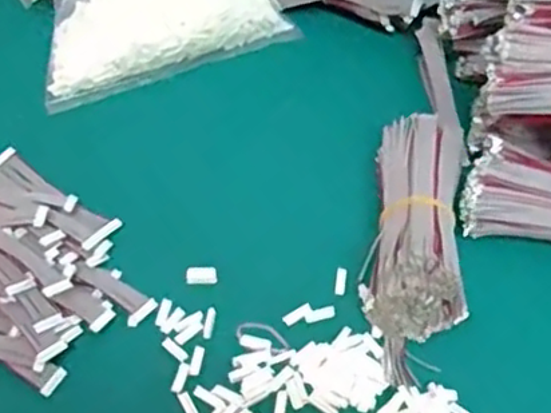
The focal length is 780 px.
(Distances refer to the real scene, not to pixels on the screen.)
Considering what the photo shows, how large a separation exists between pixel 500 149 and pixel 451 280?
7.9 cm

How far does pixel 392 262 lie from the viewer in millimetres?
338

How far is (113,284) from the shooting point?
377 millimetres

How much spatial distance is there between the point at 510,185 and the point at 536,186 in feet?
0.04

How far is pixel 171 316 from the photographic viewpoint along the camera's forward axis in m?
0.36

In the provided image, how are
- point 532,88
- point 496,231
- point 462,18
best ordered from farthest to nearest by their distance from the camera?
point 462,18 > point 496,231 > point 532,88

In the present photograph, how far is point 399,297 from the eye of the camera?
333 millimetres

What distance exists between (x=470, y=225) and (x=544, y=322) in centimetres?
5.5

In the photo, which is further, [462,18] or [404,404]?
[462,18]

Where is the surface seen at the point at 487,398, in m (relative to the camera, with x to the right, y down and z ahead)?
(0.090, 0.082, 0.328)

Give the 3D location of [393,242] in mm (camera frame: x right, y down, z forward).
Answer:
(52, 16, 342)

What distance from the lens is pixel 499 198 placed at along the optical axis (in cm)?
36.0

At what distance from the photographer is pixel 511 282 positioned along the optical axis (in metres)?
0.36

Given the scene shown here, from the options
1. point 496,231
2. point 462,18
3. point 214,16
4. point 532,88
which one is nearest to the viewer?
point 532,88

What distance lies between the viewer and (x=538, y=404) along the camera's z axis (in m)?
0.33

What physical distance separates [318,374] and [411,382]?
4.0 cm

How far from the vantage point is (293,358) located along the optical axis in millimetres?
343

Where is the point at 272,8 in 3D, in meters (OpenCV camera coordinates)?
(-0.002, -0.121, 0.477)

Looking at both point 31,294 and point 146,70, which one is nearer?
point 31,294

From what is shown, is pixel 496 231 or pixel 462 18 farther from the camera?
pixel 462 18

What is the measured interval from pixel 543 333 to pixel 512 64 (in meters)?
0.12

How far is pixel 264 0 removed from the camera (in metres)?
0.47
